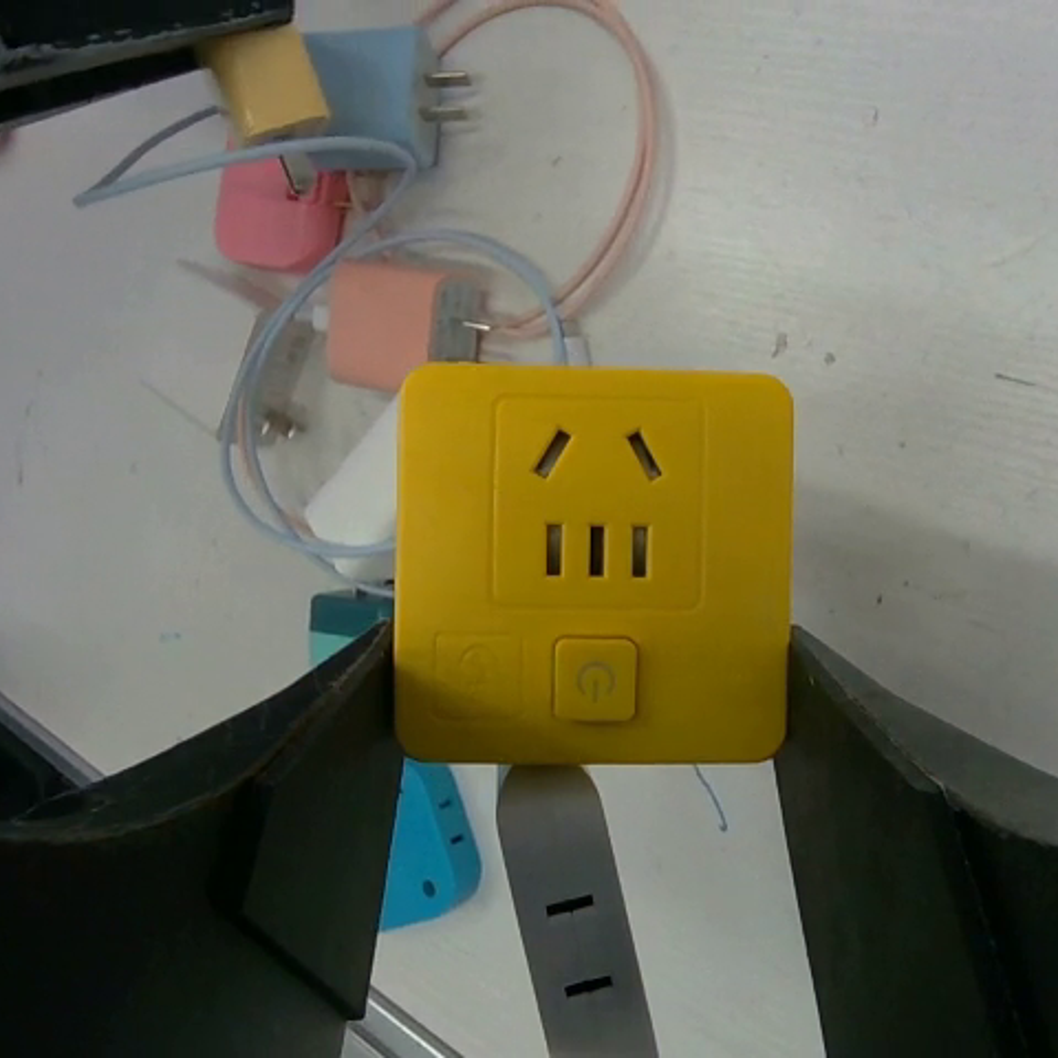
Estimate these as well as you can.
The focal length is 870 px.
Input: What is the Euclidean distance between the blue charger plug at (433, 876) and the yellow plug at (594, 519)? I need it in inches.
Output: 8.3 in.
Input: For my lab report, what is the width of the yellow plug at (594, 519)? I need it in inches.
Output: 2.3 in.
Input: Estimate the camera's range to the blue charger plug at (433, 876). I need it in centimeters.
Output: 29.4 cm.
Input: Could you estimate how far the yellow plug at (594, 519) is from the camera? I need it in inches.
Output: 5.0 in.
